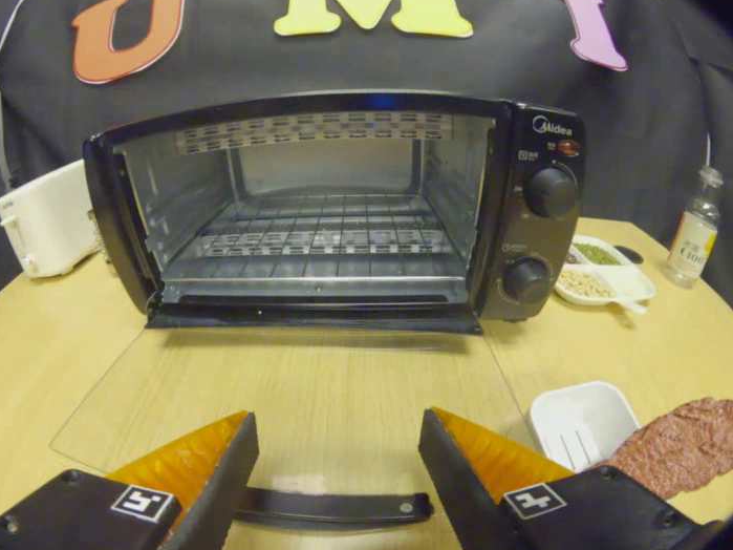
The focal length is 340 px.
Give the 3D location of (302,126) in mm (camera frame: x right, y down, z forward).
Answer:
(-52, -145, 258)

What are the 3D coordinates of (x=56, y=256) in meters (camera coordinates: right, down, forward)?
(-0.445, -0.038, 0.330)

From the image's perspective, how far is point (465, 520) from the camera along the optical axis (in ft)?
0.244

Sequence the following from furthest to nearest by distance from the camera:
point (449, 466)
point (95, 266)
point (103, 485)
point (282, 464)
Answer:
point (95, 266)
point (282, 464)
point (449, 466)
point (103, 485)

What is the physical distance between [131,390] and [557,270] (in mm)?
338

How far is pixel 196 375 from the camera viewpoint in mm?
222

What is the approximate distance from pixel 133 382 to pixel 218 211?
9.48 inches

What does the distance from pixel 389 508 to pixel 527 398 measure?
0.490 feet

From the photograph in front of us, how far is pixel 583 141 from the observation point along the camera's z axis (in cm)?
16.3

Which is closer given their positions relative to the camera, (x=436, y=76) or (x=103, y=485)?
(x=103, y=485)

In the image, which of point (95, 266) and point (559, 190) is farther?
point (95, 266)

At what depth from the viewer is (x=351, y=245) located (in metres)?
0.335

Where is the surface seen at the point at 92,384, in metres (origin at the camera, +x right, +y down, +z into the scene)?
(-0.222, 0.101, 0.192)

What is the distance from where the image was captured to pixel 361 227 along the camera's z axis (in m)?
0.360

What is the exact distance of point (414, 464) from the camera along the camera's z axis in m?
0.166

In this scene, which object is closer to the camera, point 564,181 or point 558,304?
point 564,181

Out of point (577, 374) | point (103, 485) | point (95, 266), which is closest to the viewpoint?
point (103, 485)

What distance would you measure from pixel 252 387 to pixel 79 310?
0.866ft

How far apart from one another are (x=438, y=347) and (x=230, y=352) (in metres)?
0.167

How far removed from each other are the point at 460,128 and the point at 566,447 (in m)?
0.267

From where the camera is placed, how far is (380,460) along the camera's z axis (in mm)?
169

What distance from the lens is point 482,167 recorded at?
0.657 feet

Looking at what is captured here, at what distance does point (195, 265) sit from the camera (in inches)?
11.39
